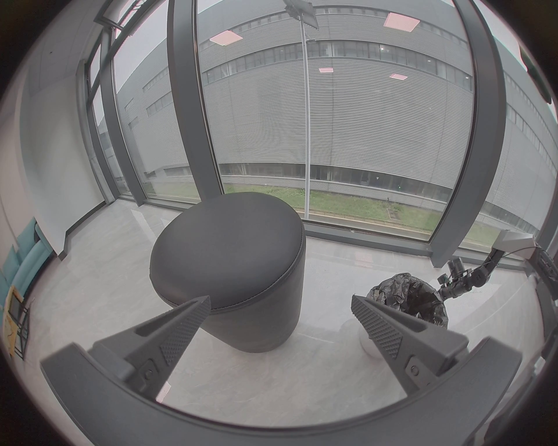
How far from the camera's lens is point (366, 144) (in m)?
0.563

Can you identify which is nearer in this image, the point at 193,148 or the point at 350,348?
the point at 350,348

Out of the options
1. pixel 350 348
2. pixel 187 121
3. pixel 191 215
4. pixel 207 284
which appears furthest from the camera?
pixel 187 121

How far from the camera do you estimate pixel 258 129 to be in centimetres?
68.3

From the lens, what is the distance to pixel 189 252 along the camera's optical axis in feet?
0.728

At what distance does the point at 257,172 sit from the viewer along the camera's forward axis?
0.836m

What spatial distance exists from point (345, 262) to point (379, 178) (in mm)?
446

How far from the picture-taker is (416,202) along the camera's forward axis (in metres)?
0.606

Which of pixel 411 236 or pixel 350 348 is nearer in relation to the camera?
pixel 350 348

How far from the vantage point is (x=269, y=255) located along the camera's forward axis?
214mm

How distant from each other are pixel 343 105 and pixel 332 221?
23.67 inches

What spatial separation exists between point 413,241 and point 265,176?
3.132 feet

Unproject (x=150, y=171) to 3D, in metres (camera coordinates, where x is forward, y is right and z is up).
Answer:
(1.192, -1.314, 0.536)

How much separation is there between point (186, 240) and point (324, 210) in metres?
0.733

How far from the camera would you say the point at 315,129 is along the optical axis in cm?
60.4

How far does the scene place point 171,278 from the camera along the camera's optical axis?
7.22 inches

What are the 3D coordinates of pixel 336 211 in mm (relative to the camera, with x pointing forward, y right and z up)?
(812, 319, 67)

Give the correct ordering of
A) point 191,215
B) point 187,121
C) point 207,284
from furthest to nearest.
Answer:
point 187,121
point 191,215
point 207,284

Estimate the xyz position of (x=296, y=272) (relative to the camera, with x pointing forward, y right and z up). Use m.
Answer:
(0.219, 0.025, -0.073)

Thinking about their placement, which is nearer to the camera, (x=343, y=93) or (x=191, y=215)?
(x=191, y=215)

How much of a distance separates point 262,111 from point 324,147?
1.127ft

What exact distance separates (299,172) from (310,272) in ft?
1.659

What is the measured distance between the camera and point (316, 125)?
59.2 cm
